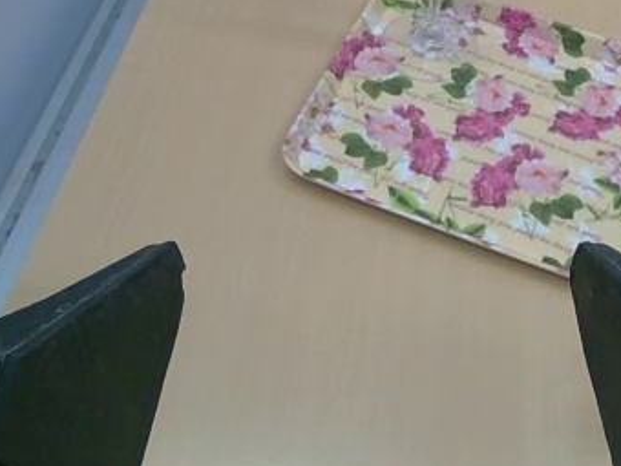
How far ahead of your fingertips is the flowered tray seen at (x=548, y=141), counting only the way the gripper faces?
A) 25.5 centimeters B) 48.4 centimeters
A) 25.5 centimeters

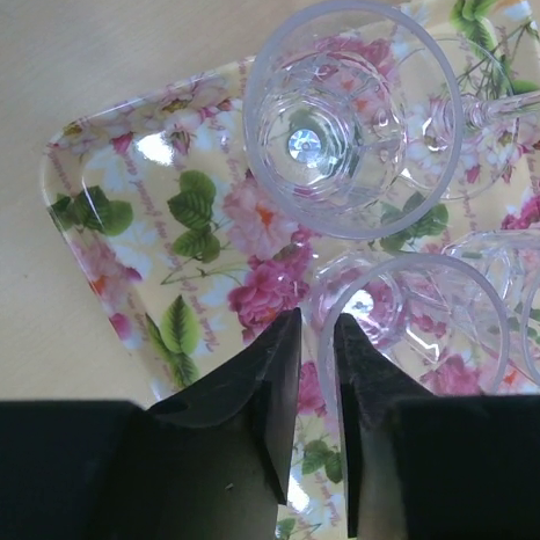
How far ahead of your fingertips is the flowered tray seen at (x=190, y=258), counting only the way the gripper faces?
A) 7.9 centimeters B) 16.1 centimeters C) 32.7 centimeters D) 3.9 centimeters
D) 3.9 centimeters

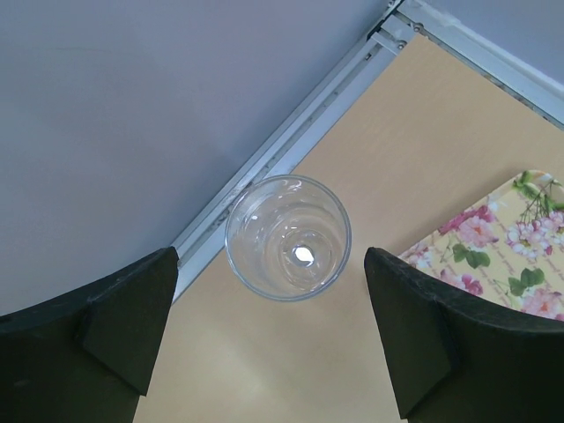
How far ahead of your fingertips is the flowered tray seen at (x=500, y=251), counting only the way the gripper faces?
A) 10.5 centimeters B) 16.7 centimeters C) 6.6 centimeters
A) 10.5 centimeters

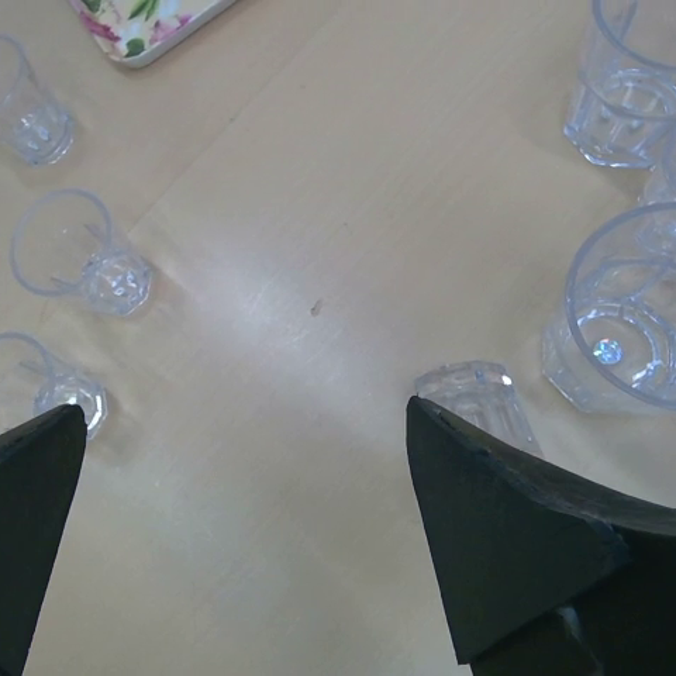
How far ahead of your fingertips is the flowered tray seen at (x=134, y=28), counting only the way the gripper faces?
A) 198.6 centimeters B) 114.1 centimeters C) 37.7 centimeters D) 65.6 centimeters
C) 37.7 centimeters

